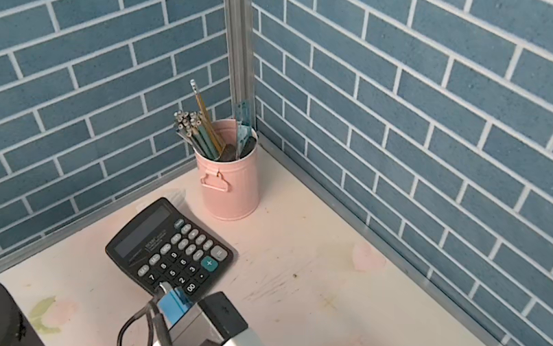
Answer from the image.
(1) From the camera's point of view, is the spot at pixel x=484, y=235 or the spot at pixel x=213, y=216 farther away?
Solution: The spot at pixel x=213, y=216, by depth.
(2) How much greater is the camera distance to the spot at pixel x=281, y=143 than to the spot at pixel x=455, y=221?
Solution: Just about 260 millimetres.
(3) What is the Euclidean distance between the spot at pixel x=296, y=165 and the spot at pixel x=281, y=143?
Solution: About 49 millimetres.
(4) Tell me the distance from the camera to the spot at pixel x=296, y=165.
Solution: Approximately 827 millimetres.
(5) What's the range from the camera to the spot at pixel x=301, y=108?
Solution: 757 millimetres, roughly.
(6) Depth estimate for the spot at pixel x=414, y=231, please.
Solution: I'd estimate 660 millimetres.
(7) Between the spot at pixel x=213, y=216 and the spot at pixel x=484, y=235, what's the distance?
Solution: roughly 390 millimetres
